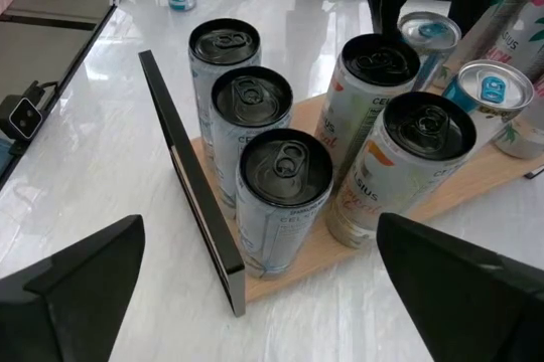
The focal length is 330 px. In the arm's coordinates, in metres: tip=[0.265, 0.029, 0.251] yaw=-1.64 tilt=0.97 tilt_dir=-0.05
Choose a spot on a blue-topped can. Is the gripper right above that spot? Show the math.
Blue-topped can: pixel (490, 88)
Spot straight below the gripper: (251, 349)
Offset right in the picture: about 0.183 m
Offset up in the picture: about 0.151 m
Picture right, in the arm's axes = (cos(yaw), sin(yaw)) = (cos(-1.64), sin(-1.64)) = (-0.069, -0.998)
Picture up, in the arm's axes = (-sin(yaw), cos(yaw)) = (0.998, -0.069)
Move = offset right * picture right + offset up * picture up = 0.183 * (-0.069, -0.998) + 0.151 * (0.998, -0.069) = (0.138, -0.193) m
Goal = tip + move = (0.265, 0.029) + (0.138, -0.193) = (0.403, -0.164) m
Distance to move = sqrt(0.138^2 + (-0.193)^2) = 0.237 m
Lined up (within 0.02 m)? 0.237 >= 0.02, so no
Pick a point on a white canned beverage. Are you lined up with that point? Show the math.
White canned beverage: pixel (378, 60)
Spot straight below the gripper: (251, 349)
Offset right in the picture: about 0.093 m
Offset up in the picture: about 0.158 m
Picture right, in the arm's axes = (cos(yaw), sin(yaw)) = (cos(-1.64), sin(-1.64)) = (-0.069, -0.998)
Picture up, in the arm's axes = (-sin(yaw), cos(yaw)) = (0.998, -0.069)
Move = offset right * picture right + offset up * picture up = 0.093 * (-0.069, -0.998) + 0.158 * (0.998, -0.069) = (0.151, -0.104) m
Goal = tip + move = (0.265, 0.029) + (0.151, -0.104) = (0.416, -0.075) m
Distance to move = sqrt(0.151^2 + (-0.104)^2) = 0.183 m
Lined up (within 0.02 m)? 0.183 >= 0.02, so no
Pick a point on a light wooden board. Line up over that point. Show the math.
Light wooden board: pixel (492, 169)
Spot straight below the gripper: (251, 349)
Offset right in the picture: about 0.274 m
Offset up in the picture: about 0.171 m
Picture right, in the arm's axes = (cos(yaw), sin(yaw)) = (cos(-1.64), sin(-1.64)) = (-0.069, -0.998)
Picture up, in the arm's axes = (-sin(yaw), cos(yaw)) = (0.998, -0.069)
Move = offset right * picture right + offset up * picture up = 0.274 * (-0.069, -0.998) + 0.171 * (0.998, -0.069) = (0.152, -0.285) m
Goal = tip + move = (0.265, 0.029) + (0.152, -0.285) = (0.417, -0.256) m
Distance to move = sqrt(0.152^2 + (-0.285)^2) = 0.323 m
Lined up before the move (within 0.02 m)? 0.323 >= 0.02, so no
